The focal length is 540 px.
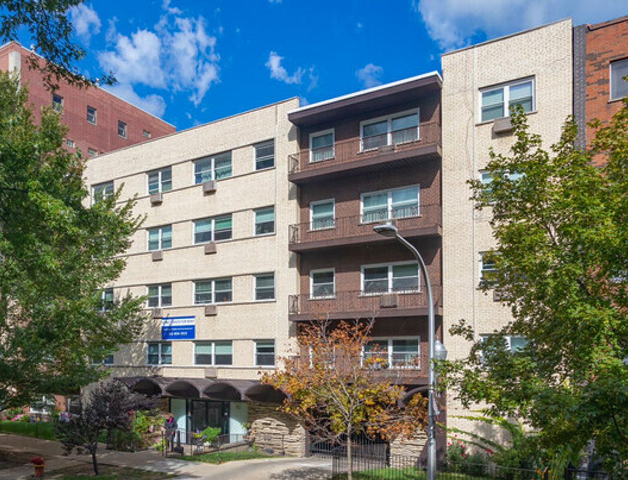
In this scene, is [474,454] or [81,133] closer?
[474,454]

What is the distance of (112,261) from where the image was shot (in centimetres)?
2611

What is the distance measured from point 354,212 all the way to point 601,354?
53.8 feet

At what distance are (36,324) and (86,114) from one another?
28.4 m

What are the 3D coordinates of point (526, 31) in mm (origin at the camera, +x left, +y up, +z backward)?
(-8381, 8224, -21328)

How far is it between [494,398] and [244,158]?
2101 centimetres

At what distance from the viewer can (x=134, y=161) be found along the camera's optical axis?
33.4 m

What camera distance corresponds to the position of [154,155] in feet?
106

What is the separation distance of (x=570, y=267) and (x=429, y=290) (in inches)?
197

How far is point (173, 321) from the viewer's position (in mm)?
30000

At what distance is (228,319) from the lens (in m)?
27.9

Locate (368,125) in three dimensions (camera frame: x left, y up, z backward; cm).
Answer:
(-253, 530, -2498)

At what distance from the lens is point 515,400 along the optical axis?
33.2 feet

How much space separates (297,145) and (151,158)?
10.7 m

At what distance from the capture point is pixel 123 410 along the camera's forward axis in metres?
20.8

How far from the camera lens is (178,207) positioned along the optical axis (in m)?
30.8

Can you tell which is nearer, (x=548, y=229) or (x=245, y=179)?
(x=548, y=229)

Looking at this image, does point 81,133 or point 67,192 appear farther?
point 81,133

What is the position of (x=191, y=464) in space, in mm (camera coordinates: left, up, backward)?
(4977, -9148, -22078)

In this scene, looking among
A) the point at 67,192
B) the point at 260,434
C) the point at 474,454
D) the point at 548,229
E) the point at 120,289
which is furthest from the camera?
the point at 120,289

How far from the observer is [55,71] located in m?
13.7

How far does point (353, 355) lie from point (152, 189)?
64.4ft

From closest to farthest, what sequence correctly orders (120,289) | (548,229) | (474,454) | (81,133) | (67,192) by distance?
(548,229), (67,192), (474,454), (120,289), (81,133)
